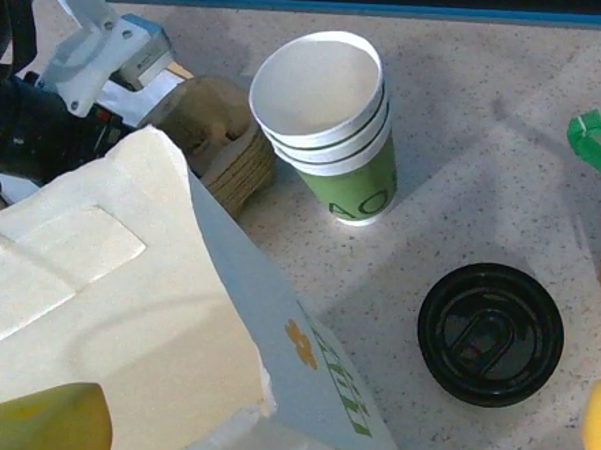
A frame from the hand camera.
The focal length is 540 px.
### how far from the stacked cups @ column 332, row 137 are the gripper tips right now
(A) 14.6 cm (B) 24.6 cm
(B)

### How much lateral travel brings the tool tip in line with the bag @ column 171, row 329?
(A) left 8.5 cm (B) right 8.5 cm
(A)

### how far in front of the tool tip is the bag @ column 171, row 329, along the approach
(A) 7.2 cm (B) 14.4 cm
(B)

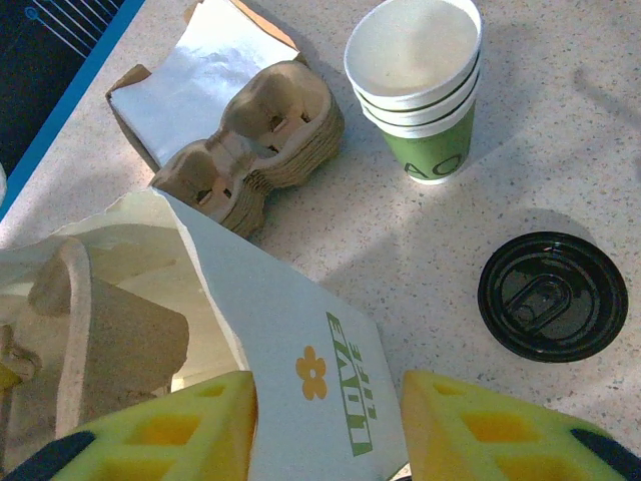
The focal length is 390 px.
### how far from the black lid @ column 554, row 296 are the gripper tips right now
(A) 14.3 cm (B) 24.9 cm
(B)

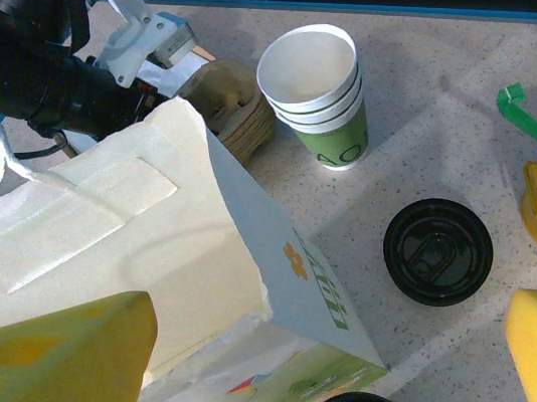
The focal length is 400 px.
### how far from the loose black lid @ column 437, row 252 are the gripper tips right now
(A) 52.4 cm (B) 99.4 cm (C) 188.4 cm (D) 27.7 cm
(D)

